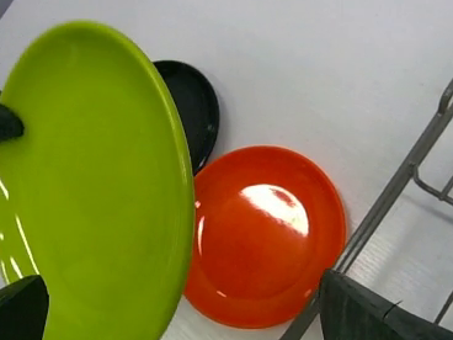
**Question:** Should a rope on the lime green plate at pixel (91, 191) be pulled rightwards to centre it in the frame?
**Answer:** Yes.

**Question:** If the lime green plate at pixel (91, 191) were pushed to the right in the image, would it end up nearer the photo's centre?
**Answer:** Yes.

